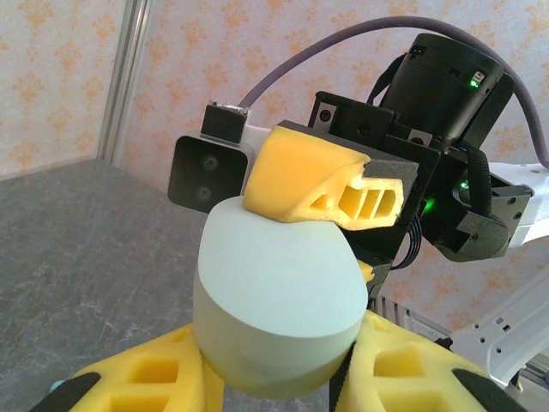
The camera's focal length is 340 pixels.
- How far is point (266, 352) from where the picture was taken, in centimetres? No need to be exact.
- ~6 centimetres
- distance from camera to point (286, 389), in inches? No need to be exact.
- ~3 inches
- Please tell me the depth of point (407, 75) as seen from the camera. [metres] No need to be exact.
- ~0.21 metres
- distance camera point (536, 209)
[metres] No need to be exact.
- ~0.25 metres
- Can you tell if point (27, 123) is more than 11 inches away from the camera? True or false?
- True
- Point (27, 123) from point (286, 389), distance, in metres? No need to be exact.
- ~0.72 metres
